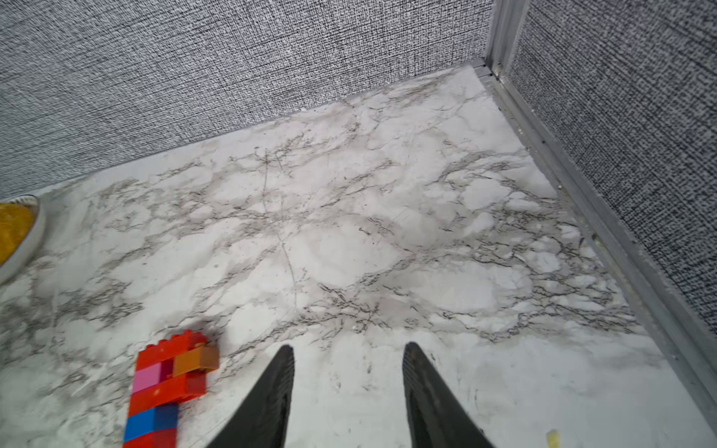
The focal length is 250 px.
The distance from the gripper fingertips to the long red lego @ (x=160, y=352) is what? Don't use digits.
Twenty-nine centimetres

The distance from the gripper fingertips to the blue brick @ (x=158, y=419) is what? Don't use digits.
Twenty-eight centimetres

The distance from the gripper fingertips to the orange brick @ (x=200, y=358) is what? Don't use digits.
Twenty-five centimetres

